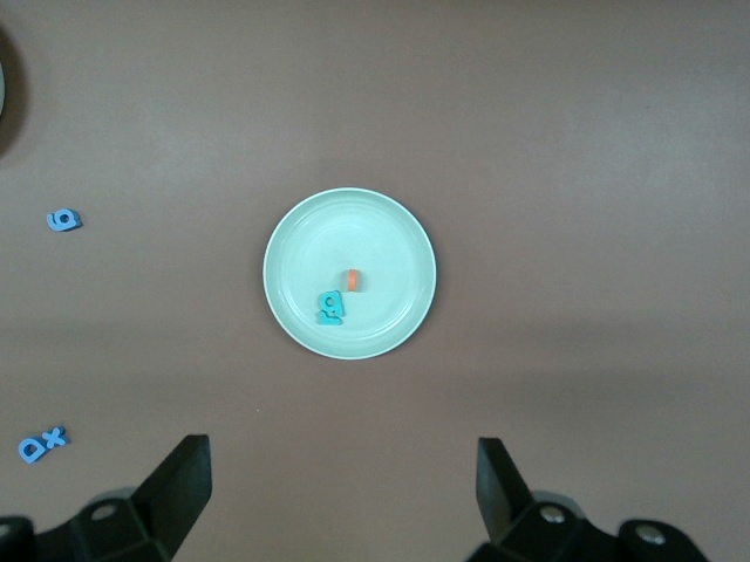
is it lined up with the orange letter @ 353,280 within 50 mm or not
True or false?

true

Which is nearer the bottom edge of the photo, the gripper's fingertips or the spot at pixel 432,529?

the spot at pixel 432,529

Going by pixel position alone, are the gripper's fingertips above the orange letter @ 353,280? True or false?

false

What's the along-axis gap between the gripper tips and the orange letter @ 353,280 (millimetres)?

374 mm

